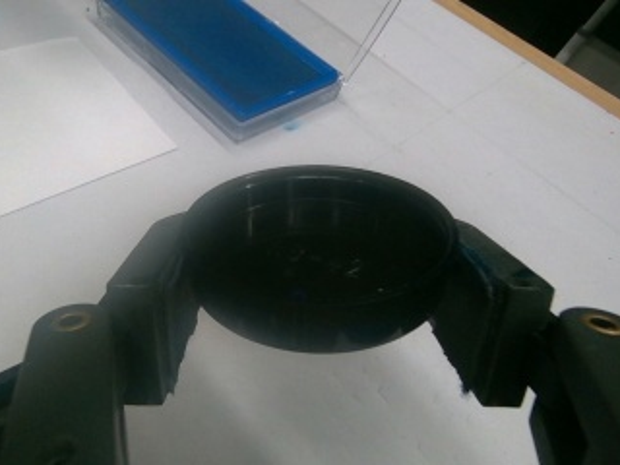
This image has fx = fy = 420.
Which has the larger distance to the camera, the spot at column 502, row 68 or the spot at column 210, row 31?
The spot at column 502, row 68
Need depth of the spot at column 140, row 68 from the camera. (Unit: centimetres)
About 23.6 centimetres
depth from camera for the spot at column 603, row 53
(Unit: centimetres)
About 141.0 centimetres
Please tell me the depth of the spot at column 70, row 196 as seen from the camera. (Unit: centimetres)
About 17.3 centimetres
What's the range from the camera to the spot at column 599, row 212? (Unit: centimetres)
About 27.9 centimetres
